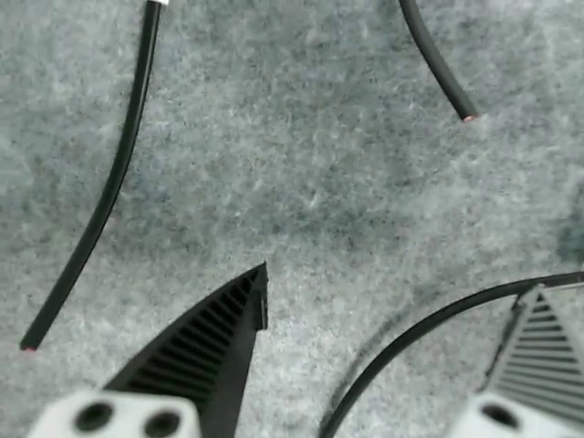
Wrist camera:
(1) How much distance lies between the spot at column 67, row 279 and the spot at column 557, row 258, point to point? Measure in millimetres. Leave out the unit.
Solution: 172
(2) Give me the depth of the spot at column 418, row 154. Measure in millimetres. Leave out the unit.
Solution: 147
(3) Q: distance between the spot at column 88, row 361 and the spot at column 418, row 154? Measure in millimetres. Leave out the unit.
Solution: 153
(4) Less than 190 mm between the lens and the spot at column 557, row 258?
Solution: Yes.
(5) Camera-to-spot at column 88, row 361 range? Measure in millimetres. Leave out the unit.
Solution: 169
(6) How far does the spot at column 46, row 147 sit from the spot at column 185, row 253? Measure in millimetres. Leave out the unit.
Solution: 67
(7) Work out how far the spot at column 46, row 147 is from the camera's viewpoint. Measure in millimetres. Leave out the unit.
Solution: 158
